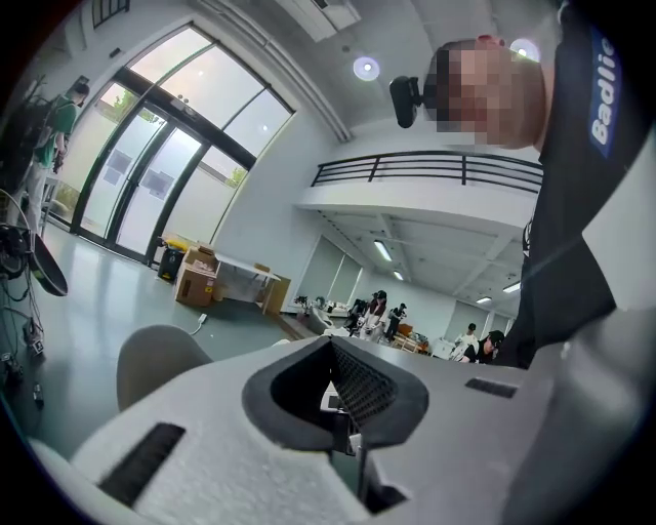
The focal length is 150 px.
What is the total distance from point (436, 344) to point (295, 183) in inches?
286.66

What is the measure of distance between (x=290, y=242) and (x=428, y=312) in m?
5.857

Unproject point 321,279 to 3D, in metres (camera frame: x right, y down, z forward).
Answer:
(-0.250, 0.544, 5.037)

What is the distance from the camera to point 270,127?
2.640 m

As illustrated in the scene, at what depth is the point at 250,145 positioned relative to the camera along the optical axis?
250.6cm

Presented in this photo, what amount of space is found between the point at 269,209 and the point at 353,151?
8.237ft

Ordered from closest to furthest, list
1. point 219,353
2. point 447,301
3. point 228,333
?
1. point 219,353
2. point 228,333
3. point 447,301

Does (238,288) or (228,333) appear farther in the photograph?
(238,288)

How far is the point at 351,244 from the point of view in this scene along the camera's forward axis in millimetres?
5531

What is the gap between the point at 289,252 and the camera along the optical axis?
12.095ft

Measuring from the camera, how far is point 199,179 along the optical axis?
206.4 cm

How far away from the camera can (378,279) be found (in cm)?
697.3

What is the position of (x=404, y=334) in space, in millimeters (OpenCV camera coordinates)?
(3061, 2929, 5610)

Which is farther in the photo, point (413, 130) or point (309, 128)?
point (309, 128)

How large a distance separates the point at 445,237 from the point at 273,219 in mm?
3423

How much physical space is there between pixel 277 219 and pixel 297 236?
2.276 feet

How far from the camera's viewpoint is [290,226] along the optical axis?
3.495 metres

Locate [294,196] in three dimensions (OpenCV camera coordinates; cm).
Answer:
(-78.7, -153.0, 335.3)

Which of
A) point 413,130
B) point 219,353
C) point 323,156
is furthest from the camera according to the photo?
point 323,156

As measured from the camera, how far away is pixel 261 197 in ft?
9.257

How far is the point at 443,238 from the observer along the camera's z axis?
2.499 meters

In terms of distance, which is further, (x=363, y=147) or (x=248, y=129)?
(x=363, y=147)

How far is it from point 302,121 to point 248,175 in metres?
1.953
